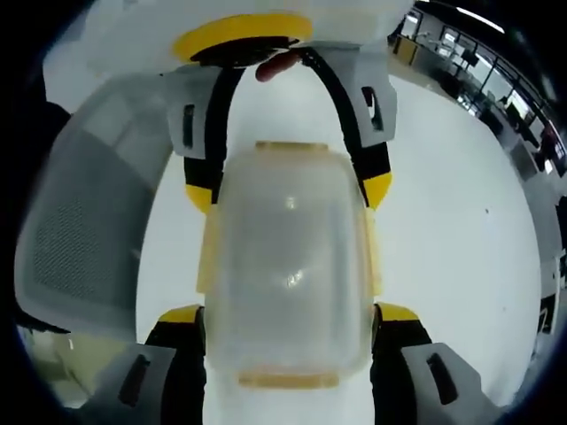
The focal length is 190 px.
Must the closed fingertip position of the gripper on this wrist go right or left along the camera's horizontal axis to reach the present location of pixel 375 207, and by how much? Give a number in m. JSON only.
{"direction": "right", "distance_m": 0.056}

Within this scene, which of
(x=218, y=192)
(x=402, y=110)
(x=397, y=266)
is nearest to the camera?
(x=218, y=192)

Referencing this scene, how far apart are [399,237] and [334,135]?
0.562 feet

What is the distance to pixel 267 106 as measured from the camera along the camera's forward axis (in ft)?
0.930

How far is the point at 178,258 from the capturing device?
181mm

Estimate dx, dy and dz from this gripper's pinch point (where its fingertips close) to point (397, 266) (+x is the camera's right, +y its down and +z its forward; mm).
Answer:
(112, -1, 51)

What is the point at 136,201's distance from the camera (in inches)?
8.80

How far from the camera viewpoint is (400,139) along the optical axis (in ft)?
0.860

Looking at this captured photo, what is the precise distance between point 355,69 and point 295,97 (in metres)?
0.284

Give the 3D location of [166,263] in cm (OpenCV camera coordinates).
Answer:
(-13.7, 5.2, 17.9)

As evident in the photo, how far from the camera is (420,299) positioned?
0.162 metres

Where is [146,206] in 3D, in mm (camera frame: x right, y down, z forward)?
(-224, -19, 241)

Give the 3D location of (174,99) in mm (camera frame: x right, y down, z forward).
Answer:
(-60, -63, 72)

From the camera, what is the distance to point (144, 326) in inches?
5.76

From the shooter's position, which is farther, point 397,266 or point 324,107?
point 324,107

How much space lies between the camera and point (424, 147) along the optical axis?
0.856 feet

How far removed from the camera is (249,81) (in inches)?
13.12

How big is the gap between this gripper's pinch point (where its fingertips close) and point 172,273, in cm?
14.6

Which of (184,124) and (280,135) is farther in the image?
(280,135)

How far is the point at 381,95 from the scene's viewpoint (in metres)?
0.068

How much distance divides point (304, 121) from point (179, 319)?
11.42 inches

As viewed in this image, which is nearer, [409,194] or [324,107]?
[409,194]

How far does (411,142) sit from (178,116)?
0.346 meters

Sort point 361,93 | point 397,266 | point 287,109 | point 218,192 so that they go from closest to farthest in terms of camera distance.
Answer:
point 361,93, point 218,192, point 397,266, point 287,109

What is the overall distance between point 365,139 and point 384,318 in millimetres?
96

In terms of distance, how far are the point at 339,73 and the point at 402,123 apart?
0.326m

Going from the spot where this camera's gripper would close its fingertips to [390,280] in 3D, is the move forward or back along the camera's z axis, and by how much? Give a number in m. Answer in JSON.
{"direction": "forward", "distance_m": 0.046}
